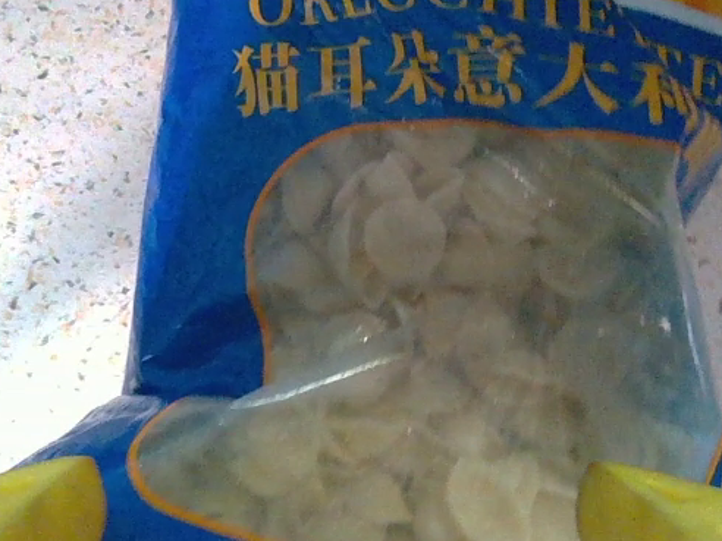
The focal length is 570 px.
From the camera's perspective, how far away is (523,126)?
0.12 meters

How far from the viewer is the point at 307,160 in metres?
0.14

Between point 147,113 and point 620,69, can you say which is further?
point 147,113

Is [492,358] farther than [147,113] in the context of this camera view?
No

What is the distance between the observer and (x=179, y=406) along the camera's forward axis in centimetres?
12.3

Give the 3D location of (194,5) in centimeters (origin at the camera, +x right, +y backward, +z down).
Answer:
(-4.2, -14.2, -6.7)

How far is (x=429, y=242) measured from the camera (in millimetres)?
144

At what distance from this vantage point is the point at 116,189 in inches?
7.56

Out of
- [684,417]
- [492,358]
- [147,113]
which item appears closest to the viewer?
[684,417]

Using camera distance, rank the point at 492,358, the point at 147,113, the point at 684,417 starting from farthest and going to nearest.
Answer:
1. the point at 147,113
2. the point at 492,358
3. the point at 684,417

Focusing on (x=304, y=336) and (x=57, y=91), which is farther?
(x=57, y=91)

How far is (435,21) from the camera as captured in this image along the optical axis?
0.12 m

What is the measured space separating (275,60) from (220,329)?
0.07m

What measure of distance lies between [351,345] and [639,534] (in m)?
0.08

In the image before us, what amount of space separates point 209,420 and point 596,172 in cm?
9.5

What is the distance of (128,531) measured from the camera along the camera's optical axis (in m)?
0.11

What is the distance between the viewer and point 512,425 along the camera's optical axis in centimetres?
13.9

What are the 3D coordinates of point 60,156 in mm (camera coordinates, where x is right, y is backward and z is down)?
(-105, -194, -40)

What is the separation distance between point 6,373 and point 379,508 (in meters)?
0.14

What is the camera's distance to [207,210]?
0.14 m

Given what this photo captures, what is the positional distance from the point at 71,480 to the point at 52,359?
0.397 ft

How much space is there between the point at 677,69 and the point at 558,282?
0.174 feet

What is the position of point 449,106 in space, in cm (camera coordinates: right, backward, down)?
(1.9, -12.8, -3.6)
